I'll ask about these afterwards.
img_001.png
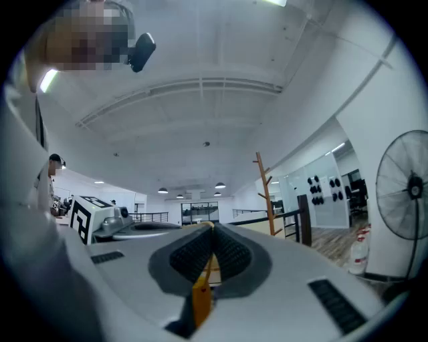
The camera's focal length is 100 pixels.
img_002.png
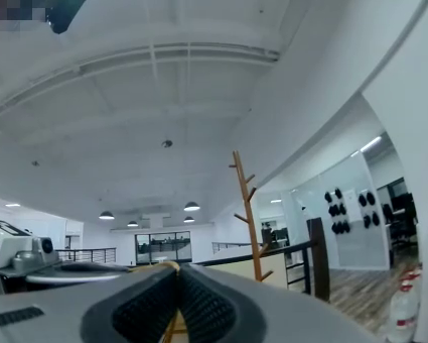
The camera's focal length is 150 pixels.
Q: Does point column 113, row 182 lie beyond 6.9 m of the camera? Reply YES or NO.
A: NO
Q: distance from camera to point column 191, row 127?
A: 3.34 m
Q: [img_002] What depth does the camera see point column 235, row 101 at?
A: 3.05 m
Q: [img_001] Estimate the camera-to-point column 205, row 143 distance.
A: 2.61 m
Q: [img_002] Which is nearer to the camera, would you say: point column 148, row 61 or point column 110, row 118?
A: point column 148, row 61
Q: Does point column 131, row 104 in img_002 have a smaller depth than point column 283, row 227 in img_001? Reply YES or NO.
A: NO
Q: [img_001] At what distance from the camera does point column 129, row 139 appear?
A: 2.74 m
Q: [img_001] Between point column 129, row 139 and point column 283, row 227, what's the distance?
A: 4.73 m
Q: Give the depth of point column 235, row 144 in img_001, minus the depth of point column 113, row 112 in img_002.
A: 1.47 m
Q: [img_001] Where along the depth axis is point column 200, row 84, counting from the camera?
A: 1.30 m
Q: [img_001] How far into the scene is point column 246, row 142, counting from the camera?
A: 3.86 m
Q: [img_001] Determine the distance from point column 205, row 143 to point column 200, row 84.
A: 1.46 m
